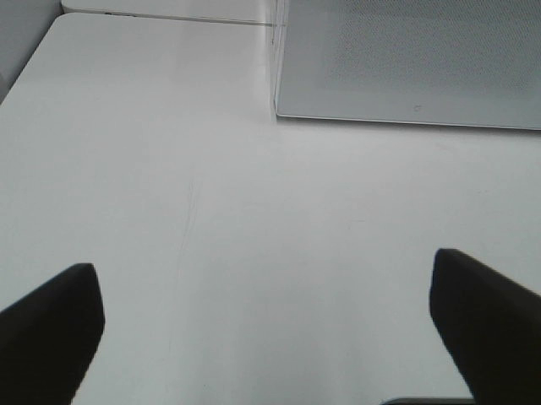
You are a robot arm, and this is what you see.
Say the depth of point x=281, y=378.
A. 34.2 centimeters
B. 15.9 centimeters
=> A.
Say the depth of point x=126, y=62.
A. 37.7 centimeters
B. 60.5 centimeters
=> B.
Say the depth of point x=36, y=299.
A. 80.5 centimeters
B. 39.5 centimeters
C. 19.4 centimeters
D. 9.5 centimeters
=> D.
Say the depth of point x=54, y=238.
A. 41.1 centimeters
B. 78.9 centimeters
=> A.
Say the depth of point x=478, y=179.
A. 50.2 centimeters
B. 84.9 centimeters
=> A.
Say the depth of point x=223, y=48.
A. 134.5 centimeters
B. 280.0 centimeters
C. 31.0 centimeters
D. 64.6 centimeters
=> D.
